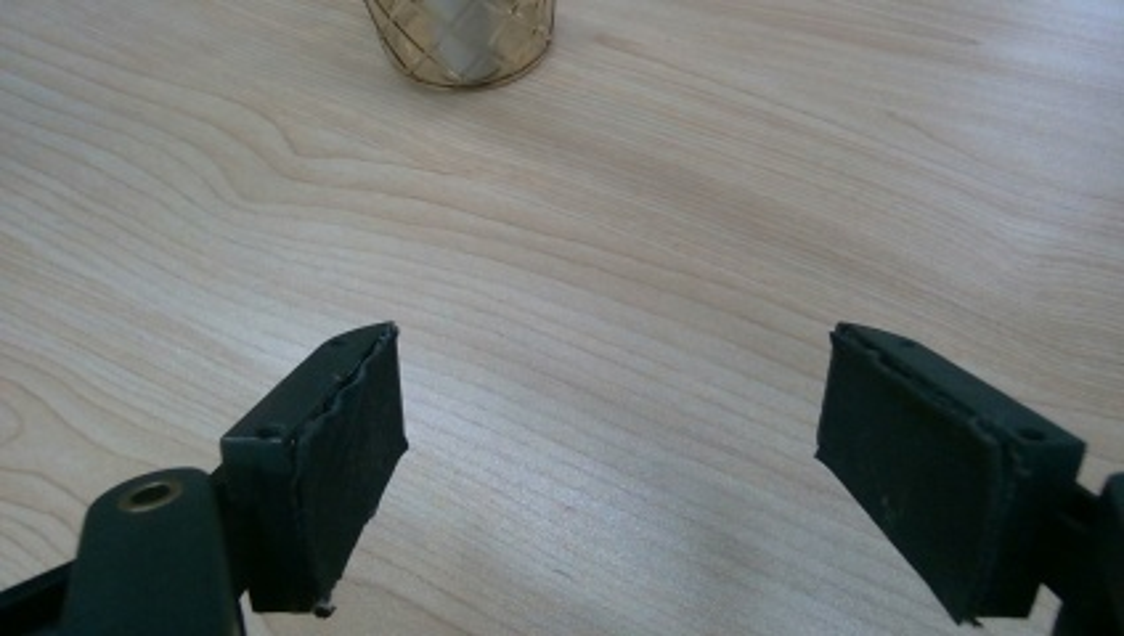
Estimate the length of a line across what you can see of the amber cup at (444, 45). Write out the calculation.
Real size: about 6.3 cm
Opposite edges: (385, 45), (550, 45)
Apparent size = 550 - 385 = 165 px
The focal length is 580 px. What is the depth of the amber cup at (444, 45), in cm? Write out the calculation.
Distance from the camera = focal length * real size / apparent size = 580 * 6.3 / 165 = 22.1 cm
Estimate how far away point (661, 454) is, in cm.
14.9
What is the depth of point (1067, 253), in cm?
17.6
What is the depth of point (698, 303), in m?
0.172
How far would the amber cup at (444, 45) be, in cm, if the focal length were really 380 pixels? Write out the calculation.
Distance from the camera = focal length * real size / apparent size = 380 * 6.3 / 165 = 14.5 cm
